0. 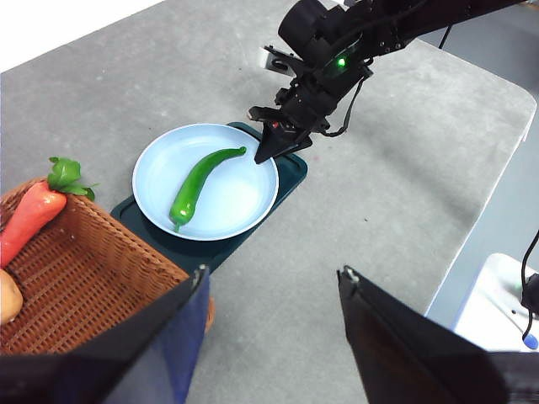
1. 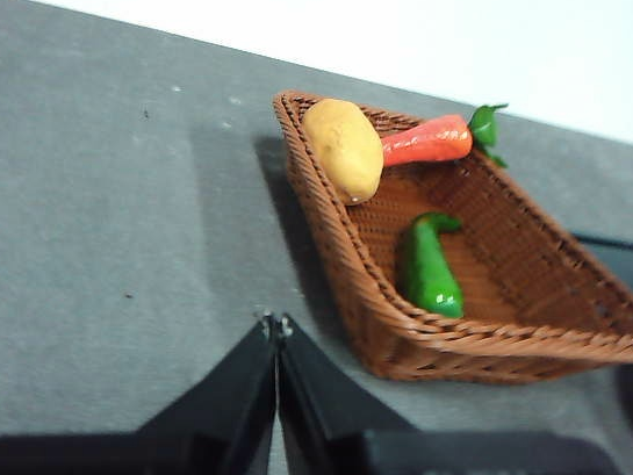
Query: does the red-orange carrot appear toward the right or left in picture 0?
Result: left
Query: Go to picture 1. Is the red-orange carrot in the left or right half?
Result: right
